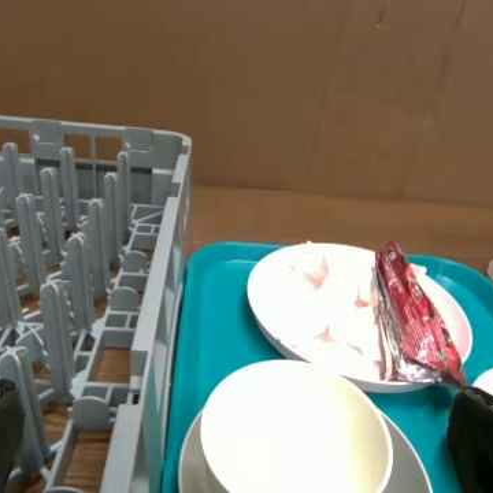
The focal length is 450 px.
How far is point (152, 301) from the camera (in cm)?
22.2
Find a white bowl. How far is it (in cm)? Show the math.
Location: (296, 437)
Edge pixels: (200, 426), (386, 426)
Size in the image = 386 - 200 = 186 px
Actual size: about 7.7 cm
Distance = focal length * actual size / size in the image = 450 * 7.7 / 186 = 18.6 cm
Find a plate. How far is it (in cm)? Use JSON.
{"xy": [293, 317], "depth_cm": 37.0}
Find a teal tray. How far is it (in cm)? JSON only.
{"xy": [223, 344], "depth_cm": 34.6}
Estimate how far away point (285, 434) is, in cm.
18.3
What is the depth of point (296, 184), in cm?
62.6
